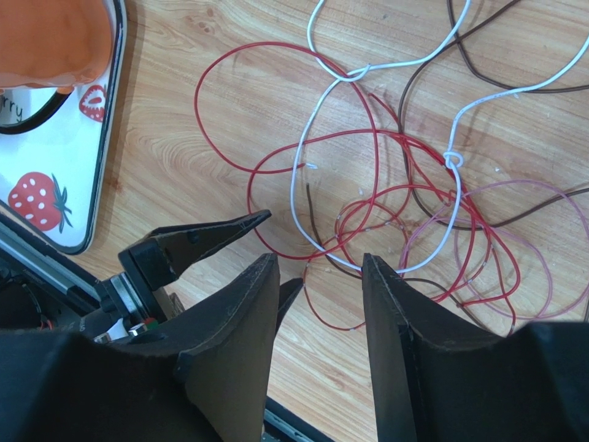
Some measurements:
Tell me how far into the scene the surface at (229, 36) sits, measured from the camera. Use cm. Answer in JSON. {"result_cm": 27.0}
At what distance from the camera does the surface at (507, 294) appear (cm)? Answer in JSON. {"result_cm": 22.7}
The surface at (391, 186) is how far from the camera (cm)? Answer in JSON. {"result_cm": 24.6}
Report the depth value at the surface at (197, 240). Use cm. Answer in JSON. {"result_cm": 21.7}
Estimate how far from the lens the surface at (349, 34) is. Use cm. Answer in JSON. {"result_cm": 23.2}
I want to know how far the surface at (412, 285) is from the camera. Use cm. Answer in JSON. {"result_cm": 25.8}
